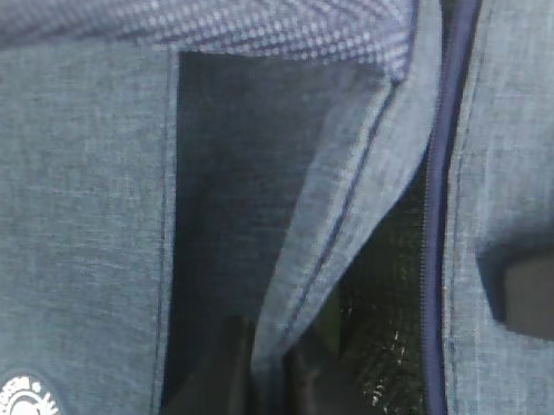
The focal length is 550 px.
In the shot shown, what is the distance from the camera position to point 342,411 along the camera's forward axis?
82mm

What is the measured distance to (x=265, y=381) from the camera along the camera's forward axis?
0.098m

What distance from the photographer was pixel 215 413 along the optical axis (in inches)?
3.15

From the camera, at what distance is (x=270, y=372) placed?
9.7 cm

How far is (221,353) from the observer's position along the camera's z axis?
0.324 feet

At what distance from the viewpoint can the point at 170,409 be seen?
0.081m

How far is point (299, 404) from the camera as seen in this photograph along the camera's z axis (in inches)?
3.33

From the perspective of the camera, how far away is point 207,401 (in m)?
0.084

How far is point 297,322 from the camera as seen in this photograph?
96 mm
